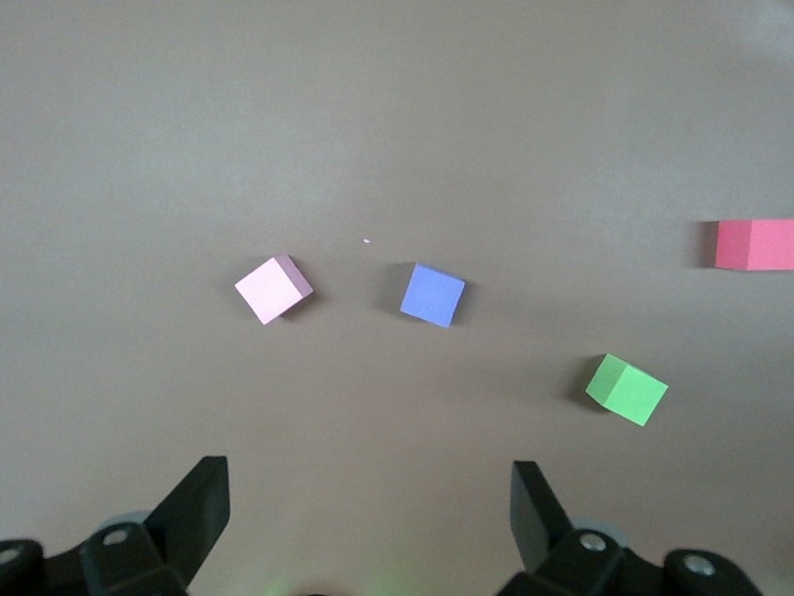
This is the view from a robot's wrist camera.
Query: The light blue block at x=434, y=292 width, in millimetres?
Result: I'd put it at 60 mm.
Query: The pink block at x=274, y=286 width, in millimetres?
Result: I'd put it at 74 mm.
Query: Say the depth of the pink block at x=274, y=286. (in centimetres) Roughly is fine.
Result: Close to 57 cm.
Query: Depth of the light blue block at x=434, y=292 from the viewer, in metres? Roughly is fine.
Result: 0.57 m.
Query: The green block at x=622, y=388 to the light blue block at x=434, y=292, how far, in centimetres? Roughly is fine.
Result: Approximately 26 cm.
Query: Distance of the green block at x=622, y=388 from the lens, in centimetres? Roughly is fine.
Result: Roughly 59 cm.
